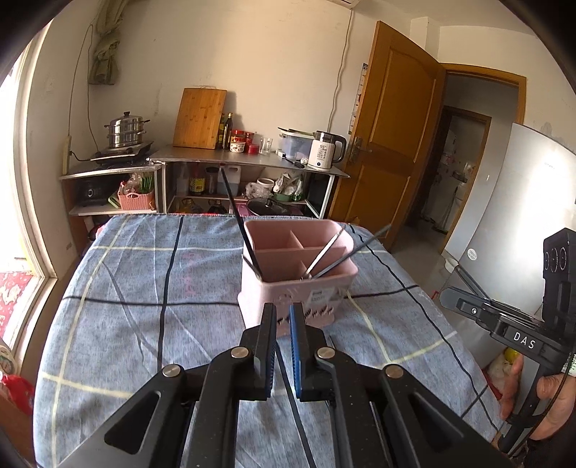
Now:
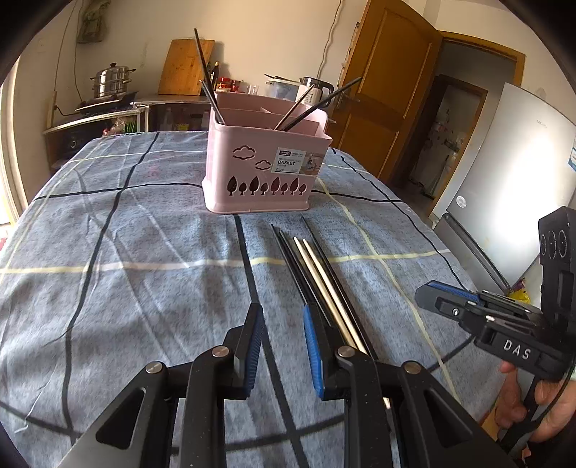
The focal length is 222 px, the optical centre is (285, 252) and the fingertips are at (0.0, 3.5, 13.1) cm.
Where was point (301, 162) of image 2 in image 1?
[330, 295]
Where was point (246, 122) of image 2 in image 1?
[281, 270]
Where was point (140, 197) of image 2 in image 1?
[184, 320]
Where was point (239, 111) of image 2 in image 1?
[273, 253]
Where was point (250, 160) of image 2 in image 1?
[287, 303]
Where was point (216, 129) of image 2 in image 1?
[257, 285]
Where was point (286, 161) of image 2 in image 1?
[317, 297]
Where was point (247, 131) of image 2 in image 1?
[285, 286]
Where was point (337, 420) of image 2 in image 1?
out of view
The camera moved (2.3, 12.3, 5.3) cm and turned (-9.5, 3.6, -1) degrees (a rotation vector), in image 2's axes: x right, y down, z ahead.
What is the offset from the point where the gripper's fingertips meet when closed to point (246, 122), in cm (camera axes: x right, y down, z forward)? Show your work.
In image 1: (281, 270)
Lens distortion: too large to triangulate
Estimated depth: about 23.5 cm
Right of the camera: about -4.8 cm
Down from the camera: about -15.8 cm
From the fingertips = (right, down, depth) - fingertips = (-4.8, -15.8, 23.5) - (0.0, 3.5, 13.1) = (-4.8, -19.3, 10.4) cm
Is that point where the fingertips would close? no
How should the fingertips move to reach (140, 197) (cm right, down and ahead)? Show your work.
In image 1: (184, 320)
Lens distortion: too large to triangulate
Estimated depth: about 24.3 cm
Right of the camera: about -19.3 cm
Down from the camera: about -7.3 cm
From the fingertips = (right, down, depth) - fingertips = (-19.3, -7.3, 24.3) - (0.0, 3.5, 13.1) = (-19.3, -10.8, 11.2) cm
Is that point where the fingertips would close? no
